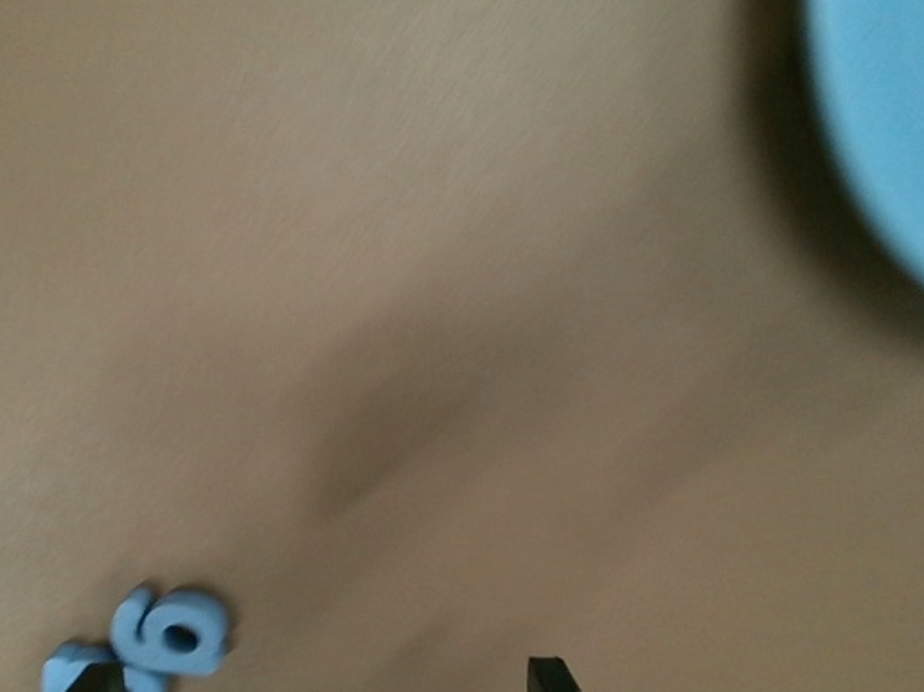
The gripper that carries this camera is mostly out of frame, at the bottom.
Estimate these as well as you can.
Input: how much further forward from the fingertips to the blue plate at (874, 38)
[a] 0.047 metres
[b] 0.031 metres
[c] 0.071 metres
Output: [b]
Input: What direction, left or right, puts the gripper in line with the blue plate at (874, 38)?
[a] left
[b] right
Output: [b]
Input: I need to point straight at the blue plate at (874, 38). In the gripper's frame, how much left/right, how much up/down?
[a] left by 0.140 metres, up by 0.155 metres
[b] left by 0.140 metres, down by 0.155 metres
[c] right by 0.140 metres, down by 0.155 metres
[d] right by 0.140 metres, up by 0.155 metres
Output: [d]
